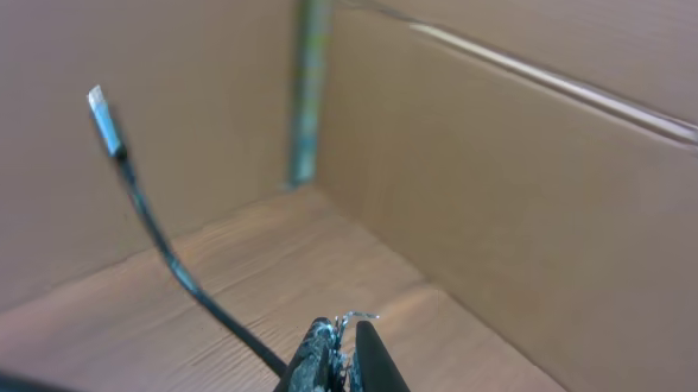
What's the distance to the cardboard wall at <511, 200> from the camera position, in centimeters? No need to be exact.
The cardboard wall at <511, 200> is at a depth of 57 centimeters.
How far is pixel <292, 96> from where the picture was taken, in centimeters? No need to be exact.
The camera sees pixel <292, 96> at a depth of 80 centimeters.
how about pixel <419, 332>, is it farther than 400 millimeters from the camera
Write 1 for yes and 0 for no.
1
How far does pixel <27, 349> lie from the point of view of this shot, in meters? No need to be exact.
Seen from the camera, pixel <27, 349> lies at a depth of 0.57 meters.
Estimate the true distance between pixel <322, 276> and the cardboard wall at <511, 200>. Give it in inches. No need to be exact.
Between pixel <322, 276> and the cardboard wall at <511, 200>, the distance is 14 inches.
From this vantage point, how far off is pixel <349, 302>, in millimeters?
Looking through the camera, pixel <349, 302> is about 698 millimeters away.
